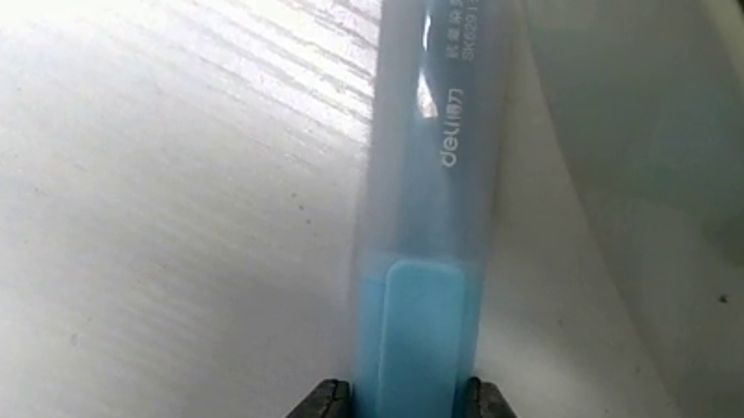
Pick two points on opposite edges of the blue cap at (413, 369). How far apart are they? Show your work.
Actual span ≈ 2.2 cm
Edge pixels: (356, 364), (468, 375)
Apparent span = √((468 − 356)² + (375 − 364)²) = 113 px
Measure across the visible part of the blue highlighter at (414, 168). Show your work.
Actual span ≈ 2.5 cm
Edge pixels: (369, 164), (495, 176)
Apparent span = √((495 − 369)² + (176 − 164)²) = 127 px
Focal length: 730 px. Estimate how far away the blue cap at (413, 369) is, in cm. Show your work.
Depth = focal length × actual span ÷ apparent span = 730 × 2.2 ÷ 113 = 14.2 cm
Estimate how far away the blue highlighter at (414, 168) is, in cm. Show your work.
Depth = focal length × actual span ÷ apparent span = 730 × 2.5 ÷ 127 = 14.4 cm
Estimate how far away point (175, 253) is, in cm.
14.3
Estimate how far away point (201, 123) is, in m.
0.14
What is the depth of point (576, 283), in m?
0.15
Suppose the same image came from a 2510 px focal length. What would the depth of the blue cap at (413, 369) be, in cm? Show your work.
Depth = focal length × actual span ÷ apparent span = 2510 × 2.2 ÷ 113 = 48.9 cm
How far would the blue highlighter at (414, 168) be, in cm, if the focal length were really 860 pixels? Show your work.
Depth = focal length × actual span ÷ apparent span = 860 × 2.5 ÷ 127 = 16.9 cm
